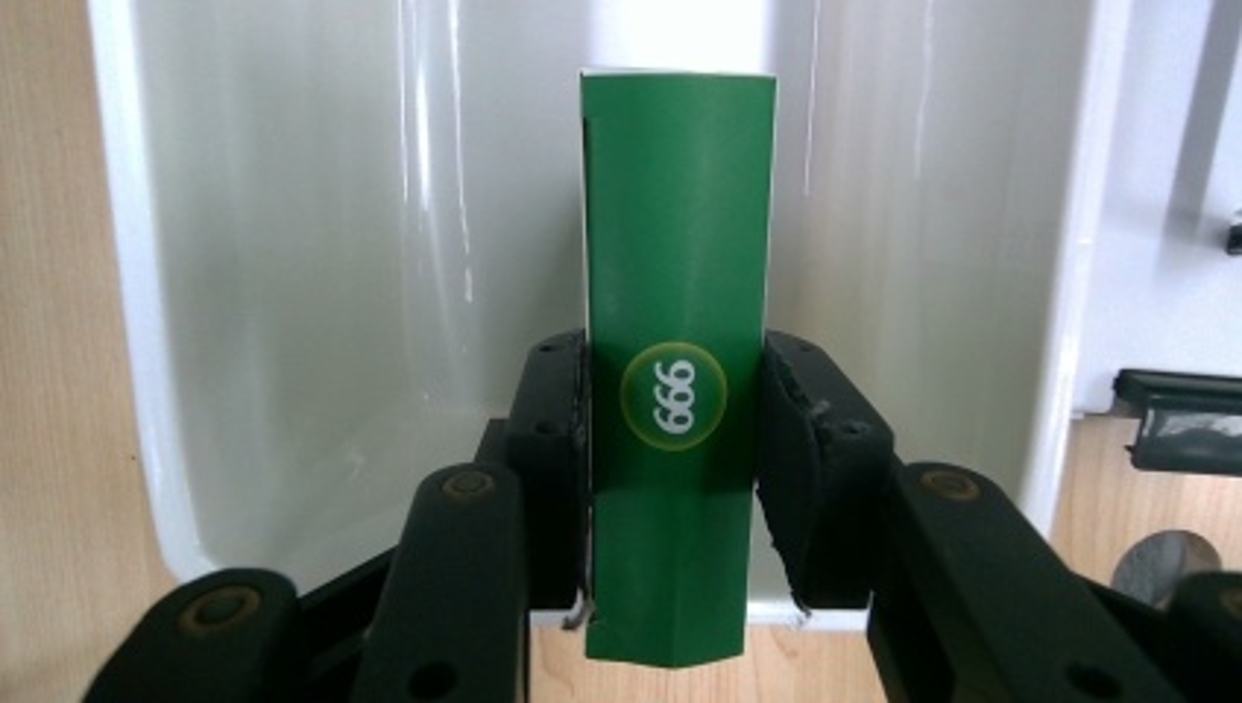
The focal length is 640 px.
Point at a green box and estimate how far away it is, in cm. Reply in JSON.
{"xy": [675, 124], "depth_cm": 8.5}
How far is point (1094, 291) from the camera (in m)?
0.222
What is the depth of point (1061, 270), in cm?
11.8
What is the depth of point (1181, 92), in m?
0.210
